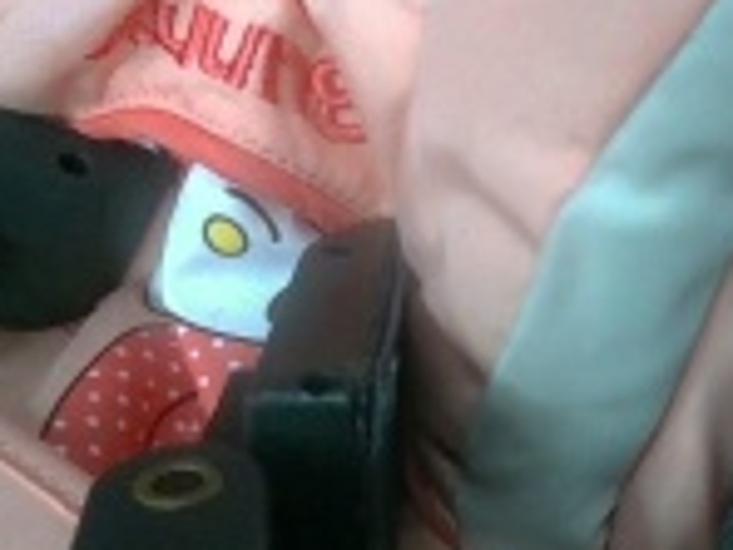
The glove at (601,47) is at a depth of 67 mm.
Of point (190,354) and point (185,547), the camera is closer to point (185,547).
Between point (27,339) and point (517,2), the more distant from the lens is point (27,339).
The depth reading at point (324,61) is 88 mm.
